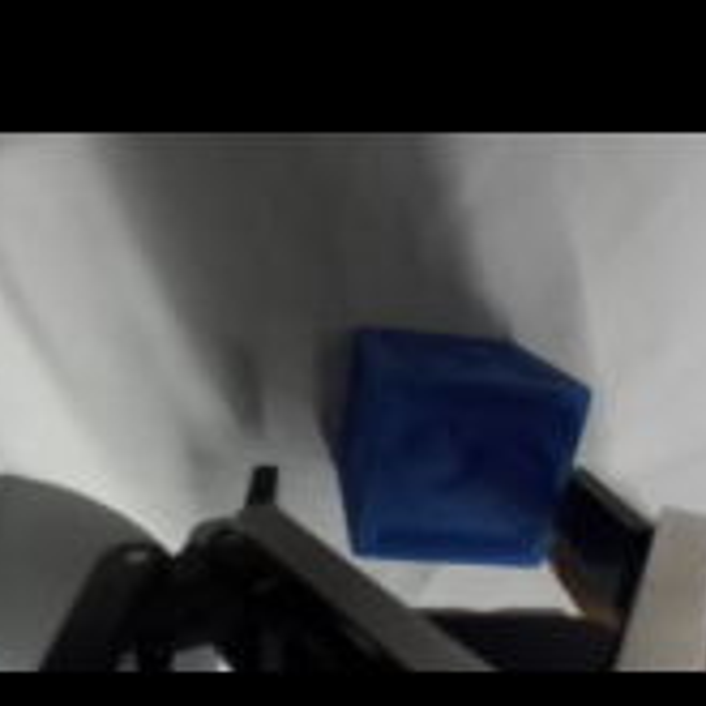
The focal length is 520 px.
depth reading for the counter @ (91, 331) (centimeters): 16.8
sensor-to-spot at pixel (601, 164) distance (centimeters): 17.6
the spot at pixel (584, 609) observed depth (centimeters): 18.4
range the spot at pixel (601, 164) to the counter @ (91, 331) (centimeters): 17.2
